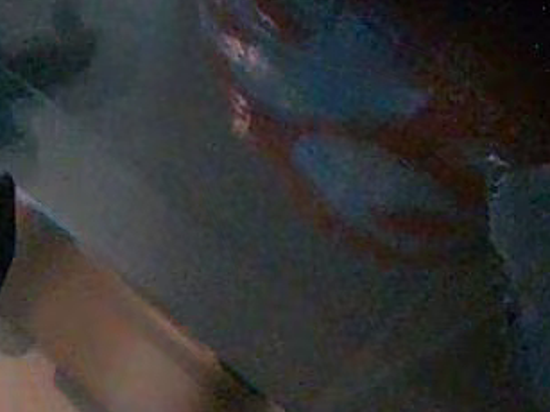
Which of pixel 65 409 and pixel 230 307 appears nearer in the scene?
pixel 230 307

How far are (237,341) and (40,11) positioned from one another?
0.15 m

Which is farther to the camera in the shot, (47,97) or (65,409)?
(65,409)

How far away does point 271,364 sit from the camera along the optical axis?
0.24 m

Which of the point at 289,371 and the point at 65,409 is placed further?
the point at 65,409

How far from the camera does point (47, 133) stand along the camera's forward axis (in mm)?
257

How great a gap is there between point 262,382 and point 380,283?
5.3 centimetres

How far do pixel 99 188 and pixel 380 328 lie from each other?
0.348 feet

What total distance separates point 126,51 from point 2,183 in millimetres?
192

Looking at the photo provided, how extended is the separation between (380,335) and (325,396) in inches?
1.08

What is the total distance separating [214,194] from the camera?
0.846ft

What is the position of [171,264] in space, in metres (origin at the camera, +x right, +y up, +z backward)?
(-0.035, -0.019, -0.245)

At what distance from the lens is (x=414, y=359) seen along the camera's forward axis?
0.808 feet

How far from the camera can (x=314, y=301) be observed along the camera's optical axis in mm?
248

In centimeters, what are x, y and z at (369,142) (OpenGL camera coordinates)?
(3.5, 2.4, -27.7)

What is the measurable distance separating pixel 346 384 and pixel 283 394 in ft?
0.07

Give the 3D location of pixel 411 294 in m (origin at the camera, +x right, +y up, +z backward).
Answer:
(0.045, -0.029, -0.255)

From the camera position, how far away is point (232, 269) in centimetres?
24.8

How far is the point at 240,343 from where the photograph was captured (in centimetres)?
23.9

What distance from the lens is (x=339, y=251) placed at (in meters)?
0.26

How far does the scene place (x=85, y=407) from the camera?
733 millimetres
